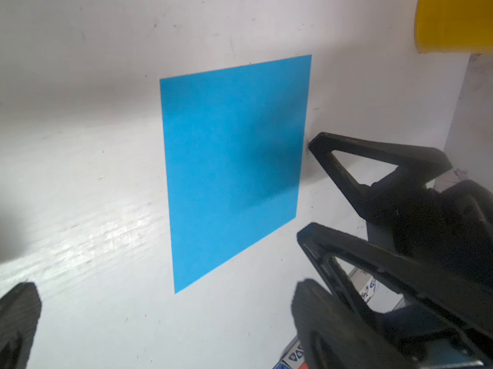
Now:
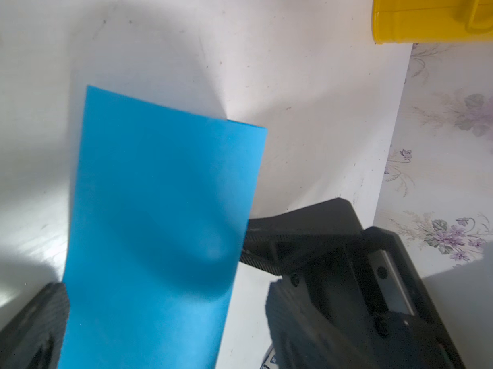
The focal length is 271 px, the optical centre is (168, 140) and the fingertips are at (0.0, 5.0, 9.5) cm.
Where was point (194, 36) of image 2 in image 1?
[226, 39]
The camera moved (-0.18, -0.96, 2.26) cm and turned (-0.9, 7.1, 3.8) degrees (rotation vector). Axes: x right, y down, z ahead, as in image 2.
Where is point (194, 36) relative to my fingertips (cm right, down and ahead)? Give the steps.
Same point in image 1: (226, 39)
Lens distortion: small
Corrected for the turn = (226, 39) rotated by (0.9, -7.1, -3.8) degrees = (185, 33)
Shift in x = 185 - 194 = -9 px, too small to triangulate
Depth ≈ 10.5 cm
Right of the camera ≈ 1.0 cm
Down from the camera ≈ -3.8 cm
From the fingertips = (right, down, depth) - fingertips = (1.0, -3.8, 10.5) - (0.0, 5.0, 9.5) = (1.0, -8.8, 1.0) cm
If I closed now, would that point be between the fingertips? no
